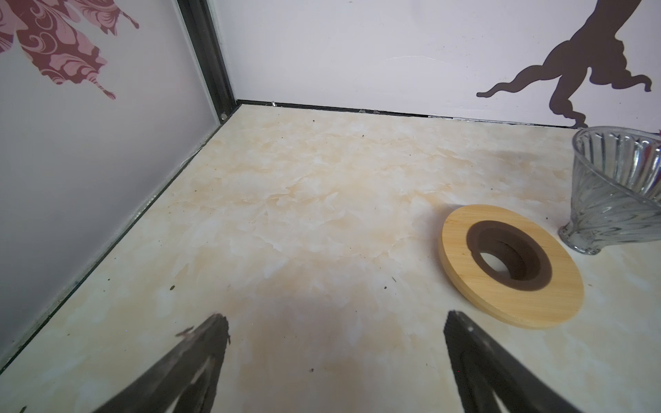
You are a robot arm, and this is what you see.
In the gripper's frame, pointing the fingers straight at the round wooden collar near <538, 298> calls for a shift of 5.7 inches right and 1.8 inches down.
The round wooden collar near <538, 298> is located 6.3 inches from the end effector's fingertips.
